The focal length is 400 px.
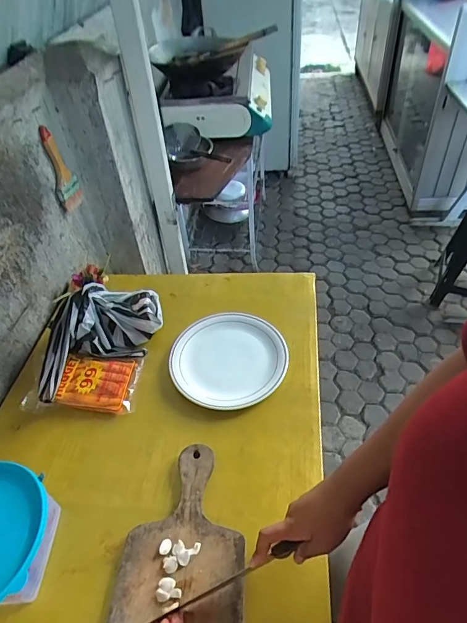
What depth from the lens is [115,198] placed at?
1085 mm

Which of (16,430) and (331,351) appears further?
(331,351)

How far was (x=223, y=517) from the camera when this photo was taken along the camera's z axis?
590mm

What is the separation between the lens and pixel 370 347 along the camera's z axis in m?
1.720

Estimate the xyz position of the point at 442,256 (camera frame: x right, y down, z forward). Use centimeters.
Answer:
(105.7, -27.9, 202.3)

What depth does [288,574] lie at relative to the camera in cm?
51.9

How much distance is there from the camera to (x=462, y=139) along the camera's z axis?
196.6cm

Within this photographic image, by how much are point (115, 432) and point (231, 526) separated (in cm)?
25.4

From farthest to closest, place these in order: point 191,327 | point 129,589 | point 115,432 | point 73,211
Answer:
point 73,211
point 191,327
point 115,432
point 129,589

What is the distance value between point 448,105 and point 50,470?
2152mm

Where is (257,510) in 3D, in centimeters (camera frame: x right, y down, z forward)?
(3.6, 29.4, 59.2)

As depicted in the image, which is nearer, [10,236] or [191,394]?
[191,394]

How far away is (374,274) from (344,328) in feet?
1.383

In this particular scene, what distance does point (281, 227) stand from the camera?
2.299m

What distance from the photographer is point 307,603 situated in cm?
50.1

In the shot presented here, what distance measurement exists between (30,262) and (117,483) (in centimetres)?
50.4

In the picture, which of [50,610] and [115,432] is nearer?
[50,610]

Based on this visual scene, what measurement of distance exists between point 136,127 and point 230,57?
1.863 feet

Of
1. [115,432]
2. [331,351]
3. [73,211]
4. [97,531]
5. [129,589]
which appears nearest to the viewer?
[129,589]

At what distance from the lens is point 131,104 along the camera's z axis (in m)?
1.065

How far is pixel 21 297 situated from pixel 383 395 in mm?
1318

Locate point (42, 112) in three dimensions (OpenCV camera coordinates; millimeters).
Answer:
(-418, -436, 875)

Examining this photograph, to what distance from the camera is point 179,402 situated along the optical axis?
2.350 ft
